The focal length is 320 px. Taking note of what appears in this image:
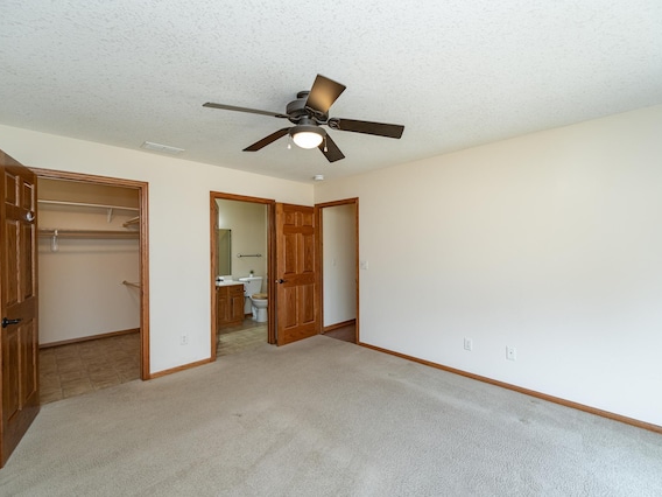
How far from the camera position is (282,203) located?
15.1 feet

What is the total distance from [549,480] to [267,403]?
2113 millimetres

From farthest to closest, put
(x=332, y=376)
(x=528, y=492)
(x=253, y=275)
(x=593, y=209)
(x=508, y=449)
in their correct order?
1. (x=253, y=275)
2. (x=332, y=376)
3. (x=593, y=209)
4. (x=508, y=449)
5. (x=528, y=492)

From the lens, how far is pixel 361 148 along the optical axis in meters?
3.28

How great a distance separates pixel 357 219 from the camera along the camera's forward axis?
14.7 ft

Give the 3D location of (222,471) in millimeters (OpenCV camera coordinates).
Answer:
(-671, 1385, 1990)

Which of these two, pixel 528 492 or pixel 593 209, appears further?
pixel 593 209

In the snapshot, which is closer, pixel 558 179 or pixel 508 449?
pixel 508 449

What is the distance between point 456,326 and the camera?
3.43 meters

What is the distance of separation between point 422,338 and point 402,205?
5.35 feet

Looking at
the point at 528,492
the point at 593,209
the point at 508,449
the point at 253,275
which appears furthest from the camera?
the point at 253,275

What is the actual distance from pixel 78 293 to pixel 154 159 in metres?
2.75

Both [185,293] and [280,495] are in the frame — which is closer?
[280,495]

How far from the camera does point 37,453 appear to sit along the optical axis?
7.27 feet

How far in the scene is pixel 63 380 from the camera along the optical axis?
11.3ft

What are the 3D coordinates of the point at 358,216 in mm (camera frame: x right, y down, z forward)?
(396, -452, 4466)

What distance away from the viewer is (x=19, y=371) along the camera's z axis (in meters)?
2.40

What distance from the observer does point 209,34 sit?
1.57 metres

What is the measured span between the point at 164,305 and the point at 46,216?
2.57 meters

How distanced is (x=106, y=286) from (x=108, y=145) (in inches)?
109

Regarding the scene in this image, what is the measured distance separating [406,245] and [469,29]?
262 centimetres

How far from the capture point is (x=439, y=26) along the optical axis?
1490 millimetres

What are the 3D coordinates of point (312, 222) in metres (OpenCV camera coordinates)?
(-0.28, -0.42, 5.06)
